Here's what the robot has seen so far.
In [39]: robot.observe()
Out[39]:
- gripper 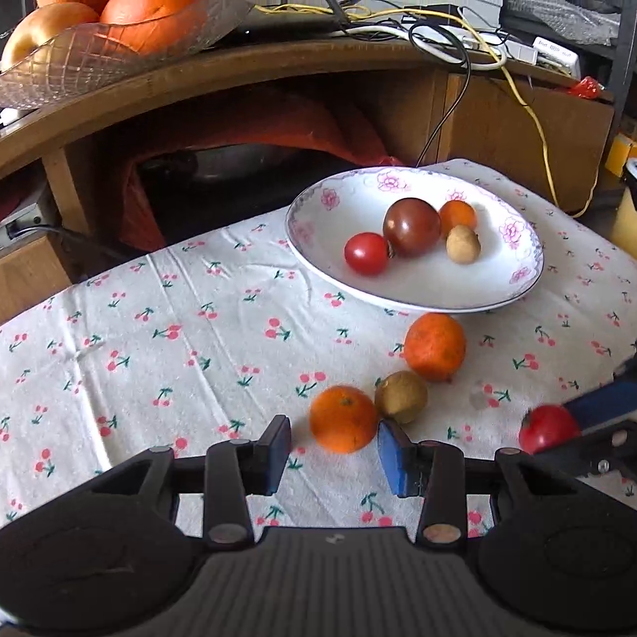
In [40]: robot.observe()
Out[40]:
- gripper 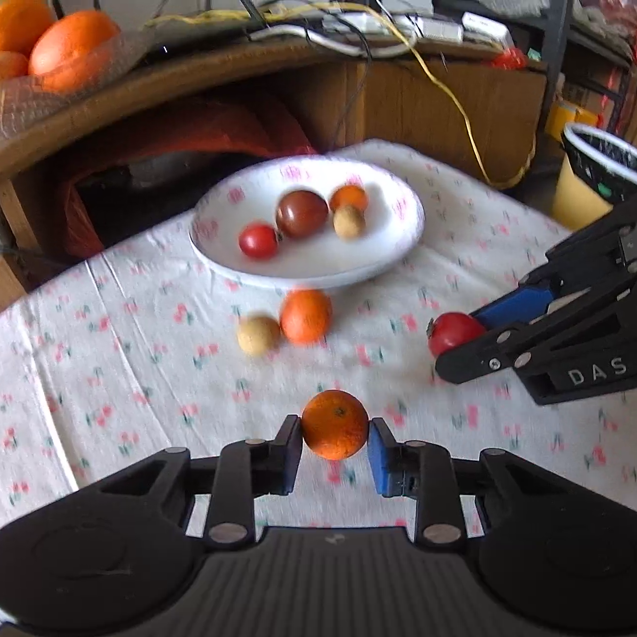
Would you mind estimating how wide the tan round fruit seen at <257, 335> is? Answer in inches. 1.1 in.
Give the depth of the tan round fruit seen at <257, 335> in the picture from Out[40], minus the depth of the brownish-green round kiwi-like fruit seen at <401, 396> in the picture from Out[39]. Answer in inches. 2.0 in.
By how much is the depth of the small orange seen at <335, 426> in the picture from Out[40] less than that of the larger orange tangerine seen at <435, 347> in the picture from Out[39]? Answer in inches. 1.0 in.
